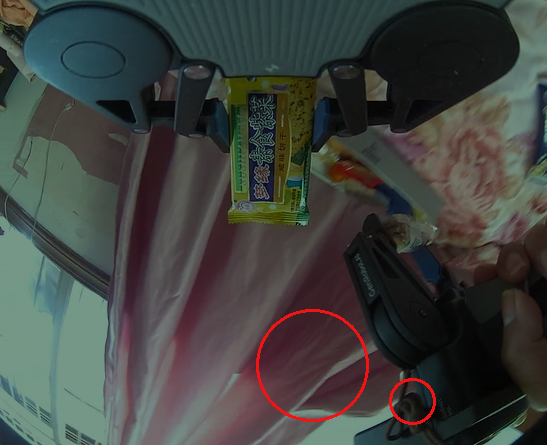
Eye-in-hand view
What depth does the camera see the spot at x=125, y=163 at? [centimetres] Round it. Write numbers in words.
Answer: forty-three centimetres
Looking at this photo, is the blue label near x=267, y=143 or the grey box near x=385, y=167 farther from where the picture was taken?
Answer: the grey box
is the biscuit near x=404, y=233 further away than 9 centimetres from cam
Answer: yes
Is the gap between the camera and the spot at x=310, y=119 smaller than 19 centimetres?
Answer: yes
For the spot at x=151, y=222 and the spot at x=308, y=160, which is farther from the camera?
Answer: the spot at x=151, y=222
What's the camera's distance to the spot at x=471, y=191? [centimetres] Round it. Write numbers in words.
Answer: twenty-four centimetres
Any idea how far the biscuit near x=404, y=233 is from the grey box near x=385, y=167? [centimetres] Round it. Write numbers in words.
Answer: nine centimetres
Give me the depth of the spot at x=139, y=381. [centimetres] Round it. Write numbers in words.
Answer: forty centimetres
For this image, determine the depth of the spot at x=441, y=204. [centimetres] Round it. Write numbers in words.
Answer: thirty centimetres
